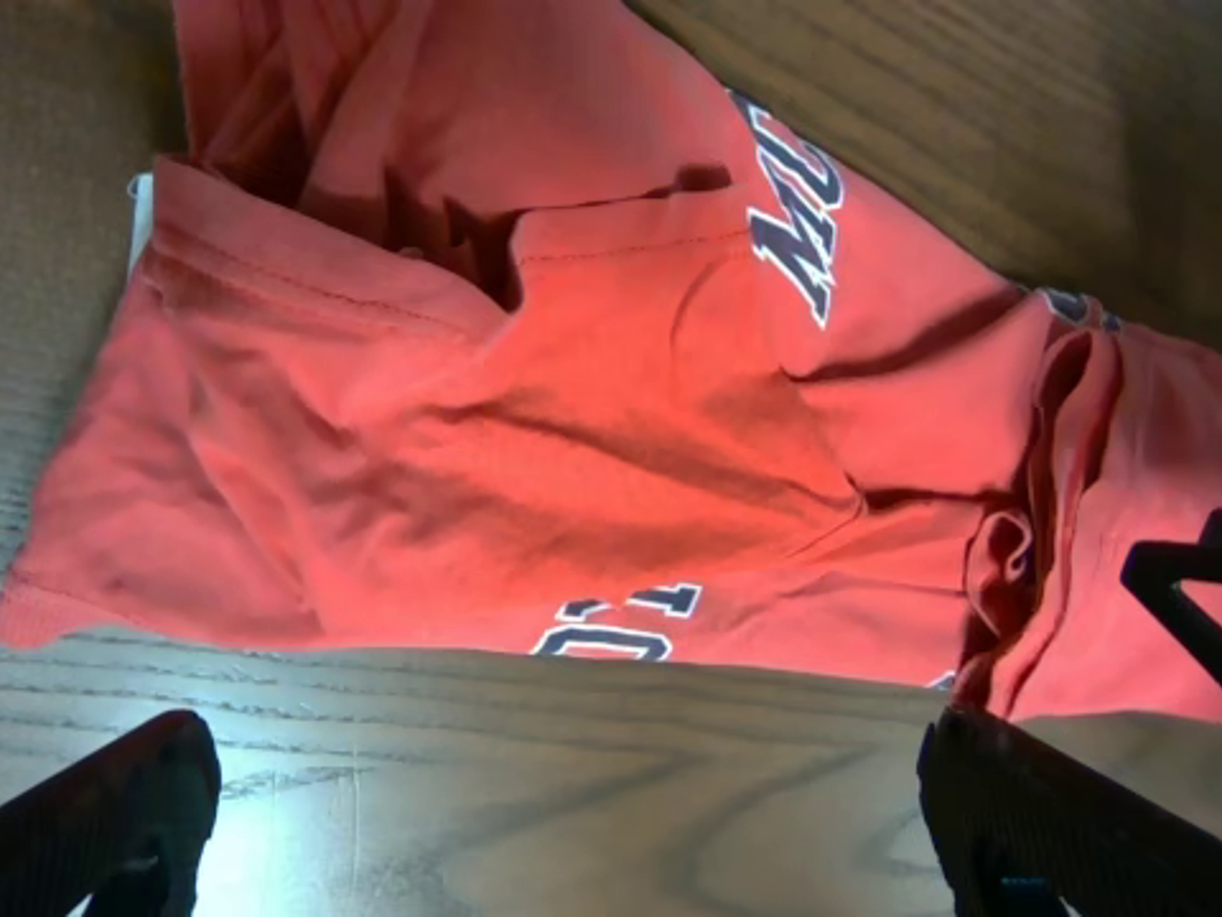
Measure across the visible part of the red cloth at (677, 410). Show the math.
True size ~ 17.4 cm
Edge pixels: (660, 657), (701, 67)
Size in the image = sqrt((701 - 660)**2 + (657 - 67)**2) = 591 px
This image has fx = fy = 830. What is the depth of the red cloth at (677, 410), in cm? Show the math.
Distance from the camera = focal length * true size / size in the image = 830 * 17.4 / 591 = 24.4 cm
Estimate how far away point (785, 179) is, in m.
0.240
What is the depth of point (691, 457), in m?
0.249
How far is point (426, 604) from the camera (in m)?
0.213
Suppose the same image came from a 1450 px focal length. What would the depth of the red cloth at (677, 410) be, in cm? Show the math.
Distance from the camera = focal length * true size / size in the image = 1450 * 17.4 / 591 = 42.7 cm
